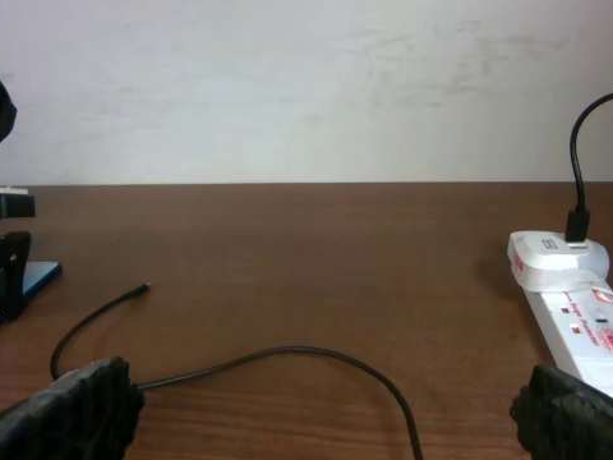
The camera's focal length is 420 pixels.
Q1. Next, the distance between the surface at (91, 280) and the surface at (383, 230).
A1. 329 millimeters

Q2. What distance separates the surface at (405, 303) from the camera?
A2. 377 millimeters

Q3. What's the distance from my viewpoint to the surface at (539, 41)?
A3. 505 millimeters

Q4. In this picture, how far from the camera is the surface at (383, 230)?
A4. 497 millimeters

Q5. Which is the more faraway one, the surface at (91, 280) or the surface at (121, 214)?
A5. the surface at (121, 214)

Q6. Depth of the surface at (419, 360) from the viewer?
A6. 317 millimeters

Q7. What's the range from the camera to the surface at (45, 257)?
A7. 504 millimeters

